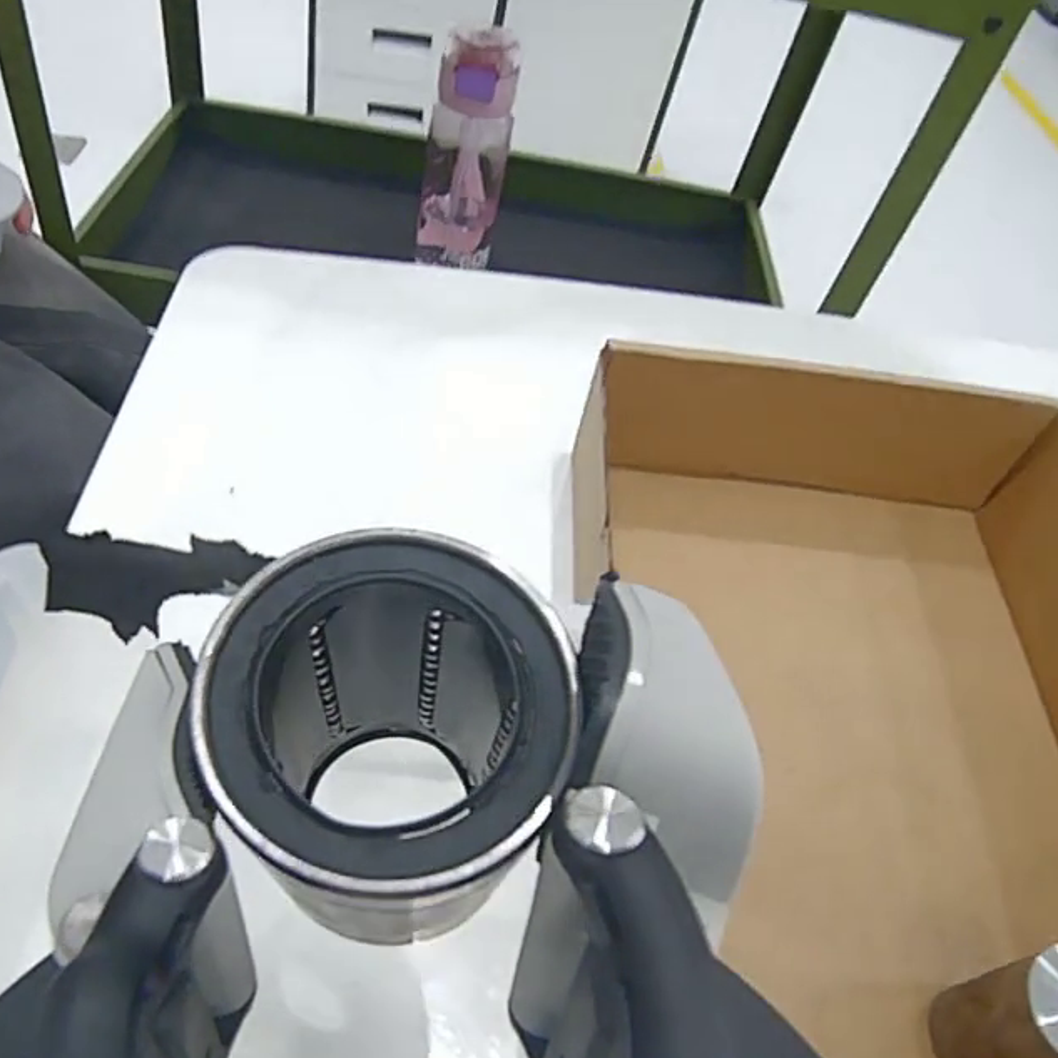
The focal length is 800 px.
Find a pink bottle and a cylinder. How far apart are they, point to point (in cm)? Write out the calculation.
Pink bottle: pixel (468, 144), depth ≈ 69.9 cm
Cylinder: pixel (1042, 1023), depth ≈ 21.5 cm
Difference across the image ≈ 56.9 cm
Depth difference = 69.9 − 21.5 = 48.4 cm
Total distance = √(difference across the image² + depth difference²) = √(56.9² + 48.4²) = 74.7 cm
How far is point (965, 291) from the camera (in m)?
1.68
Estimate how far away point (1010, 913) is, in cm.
28.3
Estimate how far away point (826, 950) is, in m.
0.27
